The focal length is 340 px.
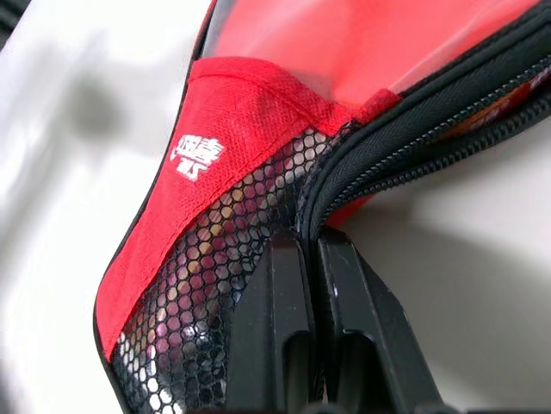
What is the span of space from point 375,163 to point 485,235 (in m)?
0.05

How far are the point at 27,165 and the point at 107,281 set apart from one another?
0.26 meters

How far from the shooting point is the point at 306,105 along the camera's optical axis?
0.10m

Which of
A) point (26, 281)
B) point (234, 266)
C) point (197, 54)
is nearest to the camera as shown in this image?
point (234, 266)

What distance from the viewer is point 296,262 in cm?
7.5

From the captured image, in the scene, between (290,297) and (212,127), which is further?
(212,127)

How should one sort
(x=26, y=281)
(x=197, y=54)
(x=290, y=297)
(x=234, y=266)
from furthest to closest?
(x=26, y=281), (x=197, y=54), (x=234, y=266), (x=290, y=297)

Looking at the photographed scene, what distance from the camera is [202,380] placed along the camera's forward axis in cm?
9.1

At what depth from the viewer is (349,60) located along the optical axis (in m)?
0.11

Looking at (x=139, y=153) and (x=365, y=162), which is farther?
(x=139, y=153)

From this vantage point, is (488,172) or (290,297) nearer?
(290,297)

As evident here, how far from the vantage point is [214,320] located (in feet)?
0.31

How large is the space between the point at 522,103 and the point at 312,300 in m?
0.07

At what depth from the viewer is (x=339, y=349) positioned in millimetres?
62

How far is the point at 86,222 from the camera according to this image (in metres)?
0.24

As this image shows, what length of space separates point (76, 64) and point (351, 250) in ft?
1.23

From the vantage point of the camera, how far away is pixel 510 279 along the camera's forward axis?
9.7 cm

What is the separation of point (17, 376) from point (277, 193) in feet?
0.75

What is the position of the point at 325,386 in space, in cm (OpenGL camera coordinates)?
(1.1, -3.6, -6.7)

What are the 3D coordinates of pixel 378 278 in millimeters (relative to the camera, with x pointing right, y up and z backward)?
(23, -15, -71)

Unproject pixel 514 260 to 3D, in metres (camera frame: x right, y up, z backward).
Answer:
(0.071, -0.016, -0.098)

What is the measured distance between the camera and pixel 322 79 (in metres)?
0.11

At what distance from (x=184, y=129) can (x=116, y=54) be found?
23.1 cm
